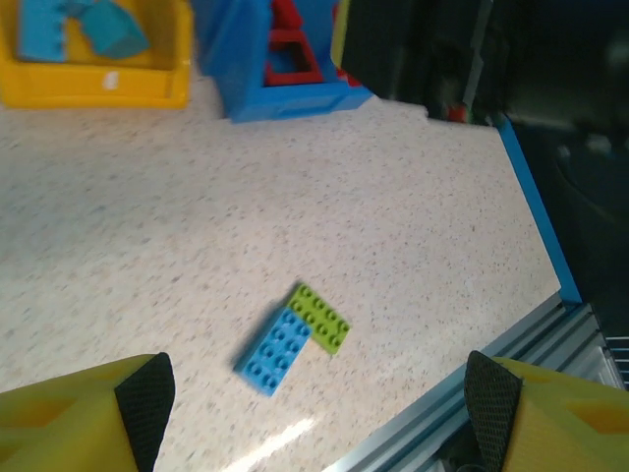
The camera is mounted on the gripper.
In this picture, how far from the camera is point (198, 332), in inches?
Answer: 11.5
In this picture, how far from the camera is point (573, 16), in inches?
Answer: 4.9
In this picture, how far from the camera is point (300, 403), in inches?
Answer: 12.6
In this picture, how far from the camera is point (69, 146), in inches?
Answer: 10.9
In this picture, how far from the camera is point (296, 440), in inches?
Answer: 12.2
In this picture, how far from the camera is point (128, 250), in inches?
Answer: 11.1
